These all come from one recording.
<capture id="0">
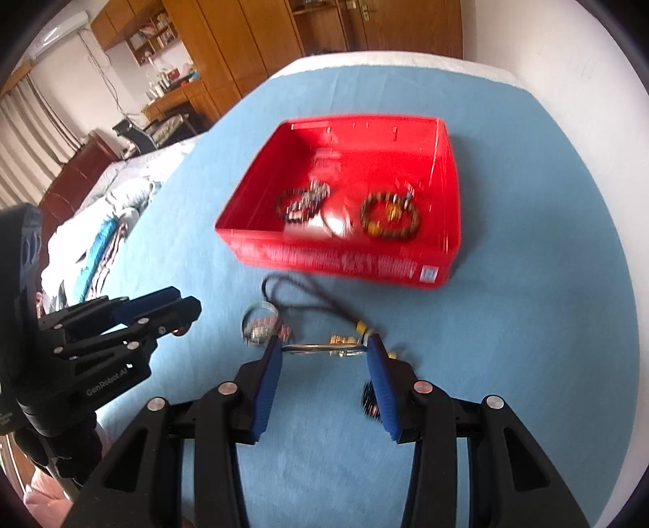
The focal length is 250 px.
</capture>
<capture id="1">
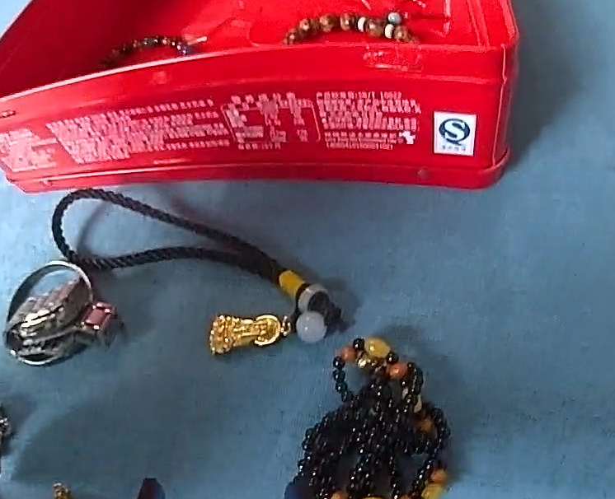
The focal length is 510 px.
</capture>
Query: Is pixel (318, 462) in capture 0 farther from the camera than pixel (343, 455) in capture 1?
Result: yes
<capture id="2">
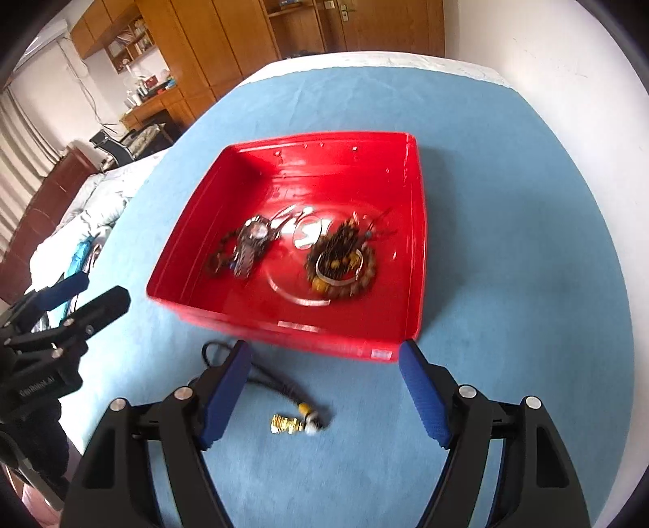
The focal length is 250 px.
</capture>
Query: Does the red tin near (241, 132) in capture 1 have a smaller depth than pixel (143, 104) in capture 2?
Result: yes
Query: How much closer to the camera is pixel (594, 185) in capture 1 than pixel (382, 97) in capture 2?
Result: 22.8 cm
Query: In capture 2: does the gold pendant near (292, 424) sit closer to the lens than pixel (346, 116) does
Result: yes
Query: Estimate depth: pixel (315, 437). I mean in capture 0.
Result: 19.3 cm
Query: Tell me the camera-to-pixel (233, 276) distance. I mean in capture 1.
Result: 19.0 cm
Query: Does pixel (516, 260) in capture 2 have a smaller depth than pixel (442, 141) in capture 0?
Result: yes
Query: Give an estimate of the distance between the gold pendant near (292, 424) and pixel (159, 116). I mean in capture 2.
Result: 305.9 cm
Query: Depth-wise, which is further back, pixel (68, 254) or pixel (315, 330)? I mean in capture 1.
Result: pixel (68, 254)
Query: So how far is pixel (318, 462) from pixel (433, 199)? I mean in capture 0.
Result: 32.1 cm
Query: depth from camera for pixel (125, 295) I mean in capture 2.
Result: 11.7 cm
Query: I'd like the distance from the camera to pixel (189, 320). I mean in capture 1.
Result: 18.3 cm
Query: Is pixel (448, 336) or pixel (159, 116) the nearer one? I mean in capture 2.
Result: pixel (448, 336)
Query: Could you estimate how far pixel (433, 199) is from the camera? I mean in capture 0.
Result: 28.6 cm
